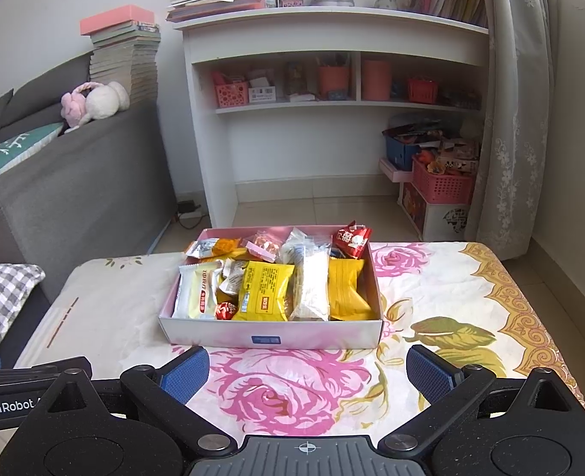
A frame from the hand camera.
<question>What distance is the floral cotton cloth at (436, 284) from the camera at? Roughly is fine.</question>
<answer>414mm</answer>
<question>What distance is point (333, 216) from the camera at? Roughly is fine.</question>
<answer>1250mm</answer>
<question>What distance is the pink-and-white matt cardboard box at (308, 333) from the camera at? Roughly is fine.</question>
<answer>323mm</answer>
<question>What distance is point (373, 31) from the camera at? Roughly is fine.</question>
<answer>674mm</answer>
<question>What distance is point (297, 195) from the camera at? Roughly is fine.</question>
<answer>1378mm</answer>
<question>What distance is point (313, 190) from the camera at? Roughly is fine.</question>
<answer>1367mm</answer>
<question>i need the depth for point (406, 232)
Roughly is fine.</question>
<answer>1130mm</answer>
